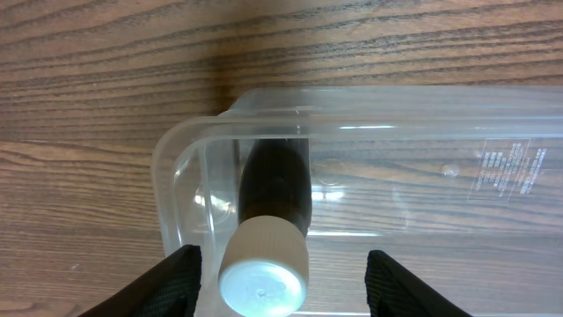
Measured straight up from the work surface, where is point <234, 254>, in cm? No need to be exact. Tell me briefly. It's 11 cm up.
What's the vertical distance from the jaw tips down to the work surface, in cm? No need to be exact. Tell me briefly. The tips are 11 cm up.
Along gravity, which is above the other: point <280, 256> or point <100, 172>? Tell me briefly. It's point <280, 256>.
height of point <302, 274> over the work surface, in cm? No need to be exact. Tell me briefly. It's 11 cm up.
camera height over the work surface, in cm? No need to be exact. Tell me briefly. The camera is at 18 cm.
